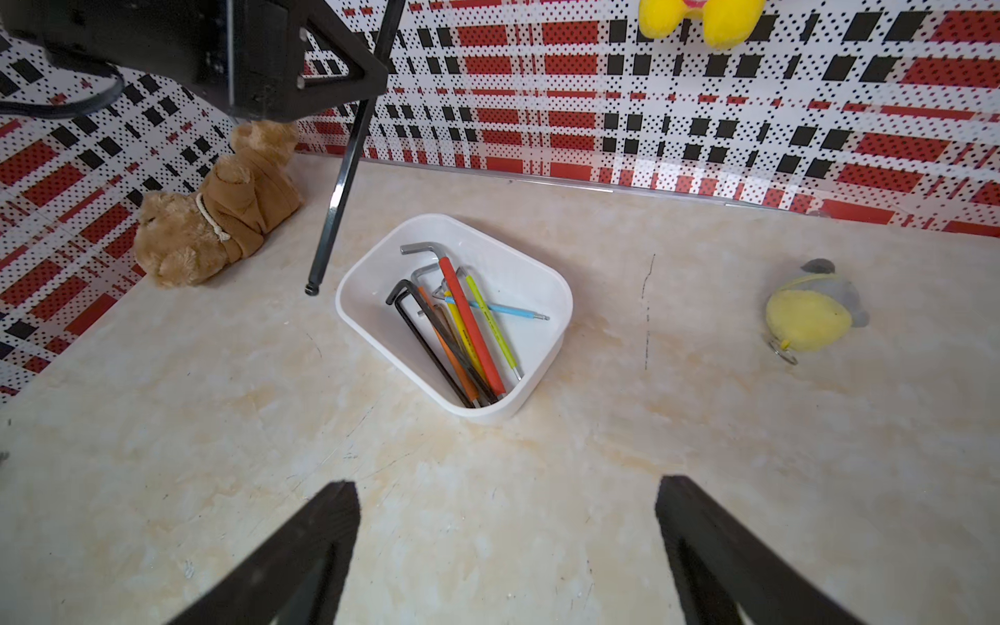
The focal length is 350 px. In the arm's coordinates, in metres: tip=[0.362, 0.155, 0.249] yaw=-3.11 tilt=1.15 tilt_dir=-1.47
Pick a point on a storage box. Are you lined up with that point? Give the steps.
Storage box: pixel (563, 287)
Where the gripper would land, going straight down: (547, 578)
Gap right in the picture ≈ 0.036 m
Gap up in the picture ≈ 0.224 m
Picture right, in the arm's axes = (cos(yaw), sin(yaw)) = (cos(-3.11), sin(-3.11)) = (-1.000, -0.032)
Picture up, in the arm's axes = (-sin(yaw), cos(yaw)) = (0.032, -1.000)
Move = gap right * picture right + gap up * picture up = 0.036 * (-1.000, -0.032) + 0.224 * (0.032, -1.000) = (-0.029, -0.225) m
Target = tip + move = (0.362, 0.155) + (-0.029, -0.225) = (0.333, -0.070) m
Distance to move = sqrt((-0.029)^2 + (-0.225)^2) = 0.227 m
Lined up (within 0.02 m)? 0.227 >= 0.02, so no
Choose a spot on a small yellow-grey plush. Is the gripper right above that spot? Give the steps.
Small yellow-grey plush: pixel (809, 314)
Where the gripper would land, going straight down: (547, 578)
Gap right in the picture ≈ 0.250 m
Gap up in the picture ≈ 0.176 m
Picture right, in the arm's axes = (cos(yaw), sin(yaw)) = (cos(-3.11), sin(-3.11)) = (-1.000, -0.032)
Picture up, in the arm's axes = (-sin(yaw), cos(yaw)) = (0.032, -1.000)
Move = gap right * picture right + gap up * picture up = 0.250 * (-1.000, -0.032) + 0.176 * (0.032, -1.000) = (-0.244, -0.184) m
Target = tip + move = (0.362, 0.155) + (-0.244, -0.184) = (0.118, -0.029) m
Distance to move = sqrt((-0.244)^2 + (-0.184)^2) = 0.306 m
Lined up (within 0.02 m)? 0.306 >= 0.02, so no
